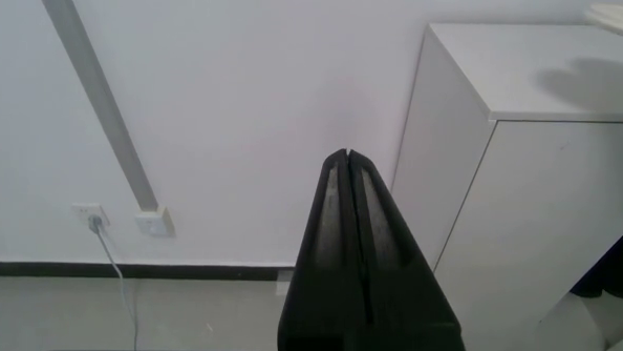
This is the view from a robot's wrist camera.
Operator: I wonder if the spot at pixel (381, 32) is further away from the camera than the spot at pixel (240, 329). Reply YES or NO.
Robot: NO
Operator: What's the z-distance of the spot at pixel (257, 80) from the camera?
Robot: Approximately 0.586 m.
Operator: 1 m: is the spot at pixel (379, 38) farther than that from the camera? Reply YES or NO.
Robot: NO
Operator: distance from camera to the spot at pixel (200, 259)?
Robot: The camera is 0.942 m from the spot at pixel (200, 259).
